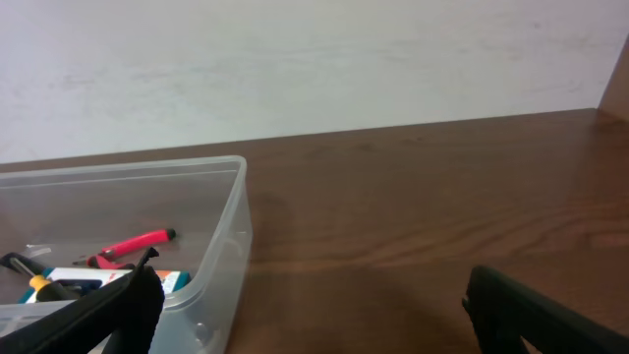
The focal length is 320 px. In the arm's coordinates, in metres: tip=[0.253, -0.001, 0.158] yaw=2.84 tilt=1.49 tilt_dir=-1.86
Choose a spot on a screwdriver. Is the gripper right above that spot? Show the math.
Screwdriver: at (51, 291)
Going straight down, the gripper lands: below the image
Offset right in the image ≈ -0.227 m
Offset up in the image ≈ 0.110 m
Image right, in the arm's axes = (cos(yaw), sin(yaw)) = (cos(2.84), sin(2.84)) = (-0.955, 0.297)
Image up, in the arm's axes = (-sin(yaw), cos(yaw)) = (-0.297, -0.955)
Move = offset right · image right + offset up · image up = -0.227 · (-0.955, 0.297) + 0.110 · (-0.297, -0.955) = (0.184, -0.172) m
New position = tip + move = (0.253, -0.001) + (0.184, -0.172) = (0.437, -0.173) m
Distance to move = √(0.184² + (-0.172)²) = 0.252 m
Lined up (within 0.02 m)? 0.252 ≥ 0.02, so no
